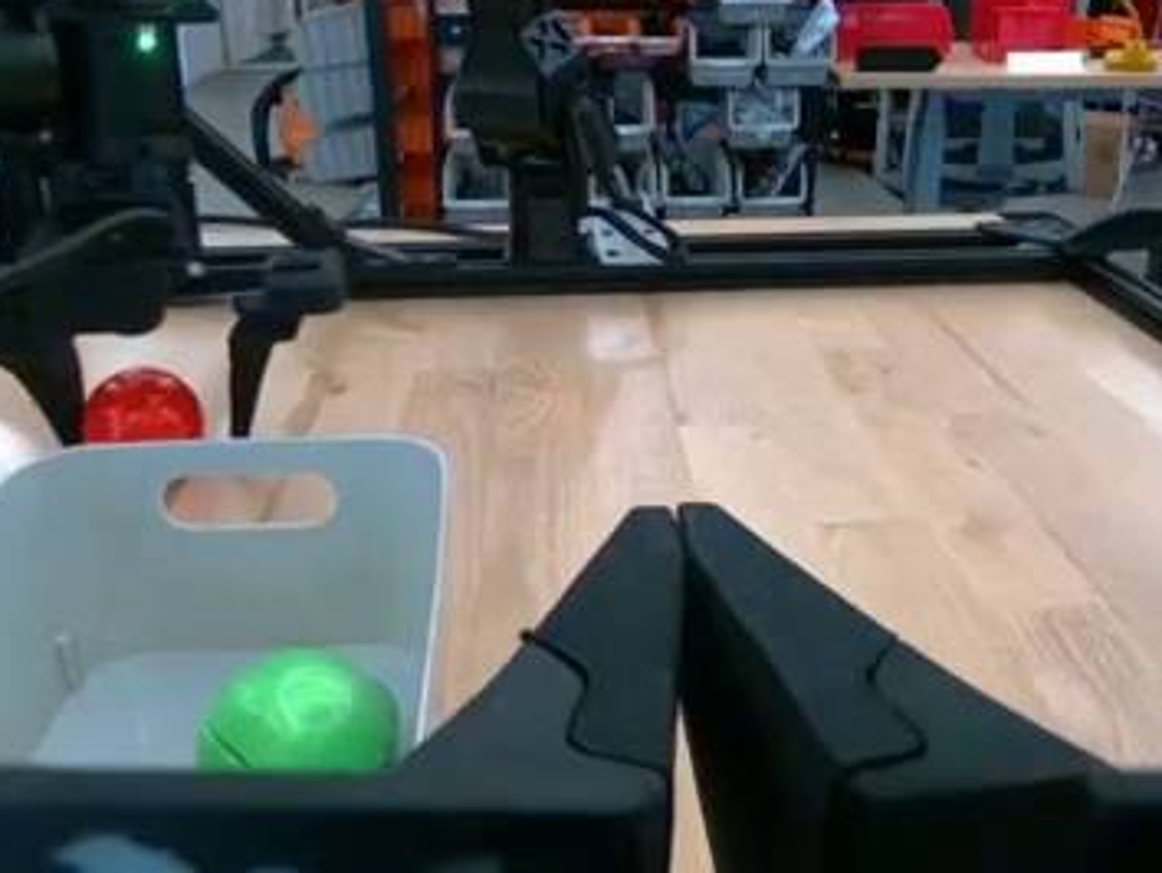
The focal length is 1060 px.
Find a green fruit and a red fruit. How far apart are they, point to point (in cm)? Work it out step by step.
Green fruit: pixel (303, 717), depth ≈ 28.5 cm
Red fruit: pixel (142, 405), depth ≈ 48.0 cm
Difference in the image plane ≈ 14.4 cm
Depth difference = 48.0 − 28.5 = 19.5 cm
Straight-line distance = √(difference in the image plane² + depth difference²) = √(14.4² + 19.5²) = 24.2 cm
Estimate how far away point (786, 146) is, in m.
2.30
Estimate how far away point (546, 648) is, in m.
0.07
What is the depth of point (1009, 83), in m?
2.23
